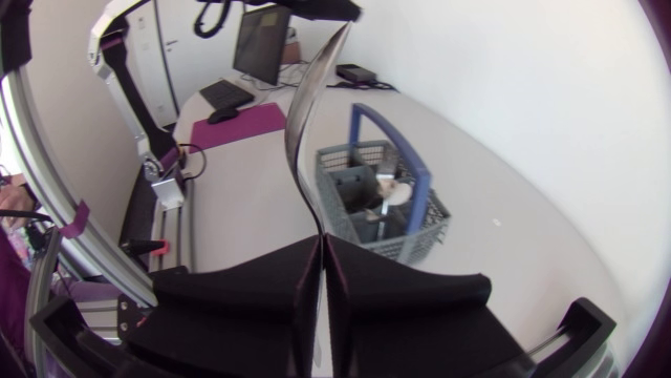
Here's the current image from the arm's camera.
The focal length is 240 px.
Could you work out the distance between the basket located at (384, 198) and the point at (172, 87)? Approximately 110.0 inches.
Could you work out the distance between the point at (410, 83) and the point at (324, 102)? Approximately 15.8 inches.
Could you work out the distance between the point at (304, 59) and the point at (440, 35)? Approximately 64.0 inches.
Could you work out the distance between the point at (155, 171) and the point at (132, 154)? Approximately 71.6 inches.
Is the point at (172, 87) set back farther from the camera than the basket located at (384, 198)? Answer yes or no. Yes.
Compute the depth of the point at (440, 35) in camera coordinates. Approximately 27.8 inches.
